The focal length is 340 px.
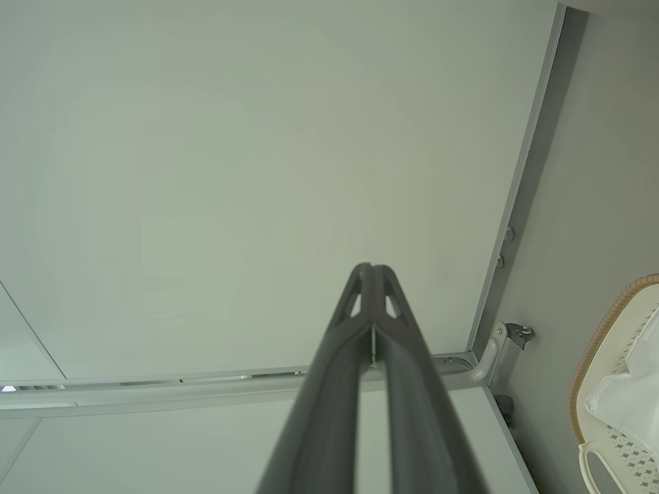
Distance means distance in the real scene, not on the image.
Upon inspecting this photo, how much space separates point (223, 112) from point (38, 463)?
0.838m

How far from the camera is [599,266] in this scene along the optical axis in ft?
1.842

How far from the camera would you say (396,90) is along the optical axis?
61.5cm

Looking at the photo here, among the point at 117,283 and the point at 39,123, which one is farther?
the point at 117,283

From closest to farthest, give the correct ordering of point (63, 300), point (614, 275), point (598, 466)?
point (598, 466)
point (614, 275)
point (63, 300)

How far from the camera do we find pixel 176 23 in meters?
0.561

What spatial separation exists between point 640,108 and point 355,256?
0.588 meters

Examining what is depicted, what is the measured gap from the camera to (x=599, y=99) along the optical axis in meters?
0.542

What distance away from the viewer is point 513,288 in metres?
0.848

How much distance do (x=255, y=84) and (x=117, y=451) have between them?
82.9 centimetres

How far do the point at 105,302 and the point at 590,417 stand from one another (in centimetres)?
99.2

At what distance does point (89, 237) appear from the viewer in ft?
2.451

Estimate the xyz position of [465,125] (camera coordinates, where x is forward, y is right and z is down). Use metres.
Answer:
(0.646, 0.268, -0.241)

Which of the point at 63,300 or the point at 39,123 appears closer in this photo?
the point at 39,123

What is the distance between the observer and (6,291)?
80.4 cm

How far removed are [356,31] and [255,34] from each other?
0.170 m

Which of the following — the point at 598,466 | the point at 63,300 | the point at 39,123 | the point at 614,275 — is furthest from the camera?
the point at 63,300

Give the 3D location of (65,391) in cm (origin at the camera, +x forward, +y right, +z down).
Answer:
(88.6, -66.4, 36.5)

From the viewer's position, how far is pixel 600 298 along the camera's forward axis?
56.1 cm

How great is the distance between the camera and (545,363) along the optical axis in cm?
72.5

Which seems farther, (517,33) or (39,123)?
(39,123)

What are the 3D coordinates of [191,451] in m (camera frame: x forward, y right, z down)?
(0.766, -0.305, 0.452)

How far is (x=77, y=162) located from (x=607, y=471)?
100.2 centimetres
